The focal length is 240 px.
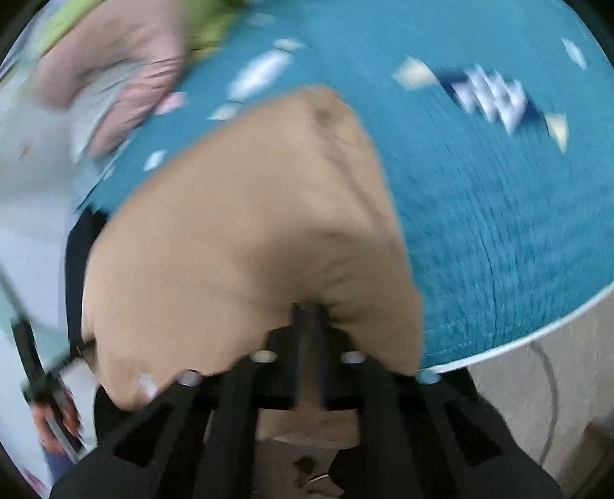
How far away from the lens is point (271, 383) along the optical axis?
6.9 cm

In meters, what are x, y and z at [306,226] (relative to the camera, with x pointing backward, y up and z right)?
(-0.129, 0.013, -0.001)

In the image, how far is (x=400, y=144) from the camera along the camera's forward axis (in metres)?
0.178

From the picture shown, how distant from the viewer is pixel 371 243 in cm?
12.0

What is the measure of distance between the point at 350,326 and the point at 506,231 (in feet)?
0.464

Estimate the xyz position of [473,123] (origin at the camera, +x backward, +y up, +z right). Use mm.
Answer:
(-151, 112, 147)

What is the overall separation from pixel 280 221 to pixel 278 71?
0.265 metres

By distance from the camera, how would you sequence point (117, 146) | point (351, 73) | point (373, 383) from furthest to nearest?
point (117, 146)
point (351, 73)
point (373, 383)

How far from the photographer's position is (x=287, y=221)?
13.2 centimetres

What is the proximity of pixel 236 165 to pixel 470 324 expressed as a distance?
0.619 feet

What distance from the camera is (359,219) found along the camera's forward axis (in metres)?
0.123

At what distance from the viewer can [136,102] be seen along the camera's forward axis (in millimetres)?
356

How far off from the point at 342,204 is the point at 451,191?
10.1cm

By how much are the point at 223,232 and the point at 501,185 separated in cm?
21.1

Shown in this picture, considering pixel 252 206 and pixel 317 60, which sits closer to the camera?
pixel 252 206

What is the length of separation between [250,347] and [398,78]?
0.879ft

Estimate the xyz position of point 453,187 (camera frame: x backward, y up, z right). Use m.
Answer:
(-0.157, 0.049, 0.114)

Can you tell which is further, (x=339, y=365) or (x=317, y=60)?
(x=317, y=60)

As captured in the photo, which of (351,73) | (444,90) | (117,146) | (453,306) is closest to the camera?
(453,306)

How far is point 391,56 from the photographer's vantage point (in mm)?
191

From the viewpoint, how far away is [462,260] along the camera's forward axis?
0.144 meters

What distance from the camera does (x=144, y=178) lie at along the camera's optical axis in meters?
0.367
